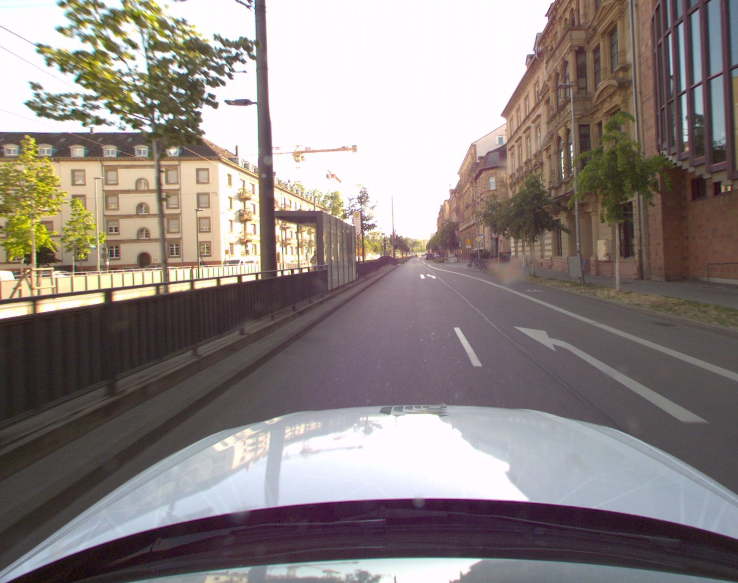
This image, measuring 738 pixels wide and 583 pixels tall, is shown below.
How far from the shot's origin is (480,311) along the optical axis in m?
10.9

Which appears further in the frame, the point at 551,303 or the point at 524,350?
the point at 551,303

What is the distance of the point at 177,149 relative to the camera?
5972 millimetres

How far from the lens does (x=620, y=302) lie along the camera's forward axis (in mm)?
11321

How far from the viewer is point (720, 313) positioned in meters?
8.54

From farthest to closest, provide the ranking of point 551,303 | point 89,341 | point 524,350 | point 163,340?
point 551,303 > point 524,350 > point 163,340 > point 89,341

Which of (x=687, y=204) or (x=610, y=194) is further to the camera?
(x=687, y=204)

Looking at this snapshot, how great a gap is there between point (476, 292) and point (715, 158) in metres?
8.78

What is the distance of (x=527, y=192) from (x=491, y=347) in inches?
714

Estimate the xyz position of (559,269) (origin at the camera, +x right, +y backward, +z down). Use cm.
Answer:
(1309, -2686, -148)

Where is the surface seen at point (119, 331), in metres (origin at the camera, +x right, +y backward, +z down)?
(-2.32, -4.18, 0.34)

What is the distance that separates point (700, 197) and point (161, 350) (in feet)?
60.0

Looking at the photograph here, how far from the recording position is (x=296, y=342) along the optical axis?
299 inches

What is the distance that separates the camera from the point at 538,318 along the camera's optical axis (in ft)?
31.1

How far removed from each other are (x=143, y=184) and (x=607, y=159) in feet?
187

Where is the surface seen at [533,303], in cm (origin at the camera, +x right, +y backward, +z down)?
(510, -1231, 36)

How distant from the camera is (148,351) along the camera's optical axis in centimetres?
463

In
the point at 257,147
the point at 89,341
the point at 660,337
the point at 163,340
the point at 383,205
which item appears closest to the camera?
the point at 89,341

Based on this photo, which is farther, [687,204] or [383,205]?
[383,205]

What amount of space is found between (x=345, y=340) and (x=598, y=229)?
1842 cm

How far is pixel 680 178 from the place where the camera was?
1492 centimetres

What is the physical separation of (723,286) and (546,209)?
14.9 meters

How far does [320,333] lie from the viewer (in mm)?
8285
